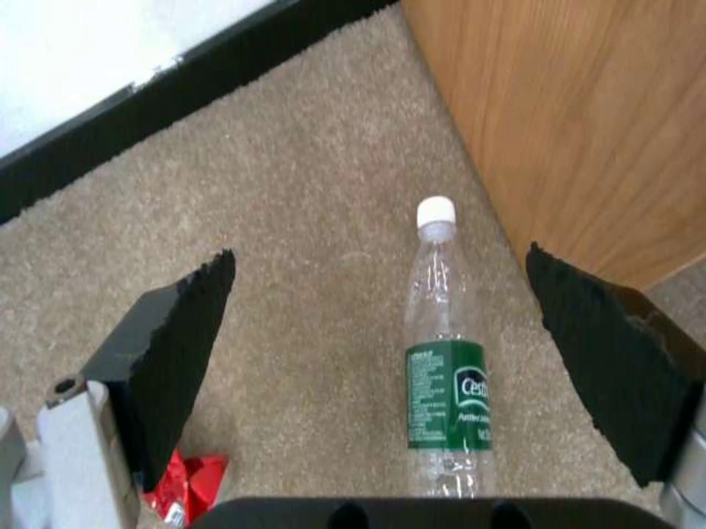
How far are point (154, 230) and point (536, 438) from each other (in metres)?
0.404

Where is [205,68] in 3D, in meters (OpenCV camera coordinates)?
(-0.155, -0.154, 0.379)

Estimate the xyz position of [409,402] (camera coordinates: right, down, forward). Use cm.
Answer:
(4.3, 7.9, 26.7)

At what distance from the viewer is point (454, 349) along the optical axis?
0.258 m

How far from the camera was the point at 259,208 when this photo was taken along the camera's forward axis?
1.246 ft

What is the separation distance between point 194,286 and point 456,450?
0.664 ft

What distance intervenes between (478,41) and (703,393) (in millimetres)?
248

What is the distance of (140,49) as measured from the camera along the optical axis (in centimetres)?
33.9

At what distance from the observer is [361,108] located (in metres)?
0.389

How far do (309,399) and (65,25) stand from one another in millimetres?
315

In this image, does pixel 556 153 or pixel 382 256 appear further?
pixel 382 256

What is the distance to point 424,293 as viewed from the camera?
0.953 ft

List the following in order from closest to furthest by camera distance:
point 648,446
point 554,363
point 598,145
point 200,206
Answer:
1. point 648,446
2. point 598,145
3. point 554,363
4. point 200,206

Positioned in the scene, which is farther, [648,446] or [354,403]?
[354,403]

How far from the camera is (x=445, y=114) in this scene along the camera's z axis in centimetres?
37.0

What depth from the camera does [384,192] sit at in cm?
36.3

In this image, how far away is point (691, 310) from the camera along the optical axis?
0.291 m

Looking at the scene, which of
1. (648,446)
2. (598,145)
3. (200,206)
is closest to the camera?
(648,446)

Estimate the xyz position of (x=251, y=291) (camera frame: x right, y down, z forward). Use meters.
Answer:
(-0.101, 0.021, 0.359)

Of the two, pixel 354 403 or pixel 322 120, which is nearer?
pixel 354 403

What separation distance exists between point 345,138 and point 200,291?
0.300 meters

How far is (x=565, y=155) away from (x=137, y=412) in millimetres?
236

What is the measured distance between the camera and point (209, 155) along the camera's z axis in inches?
15.88
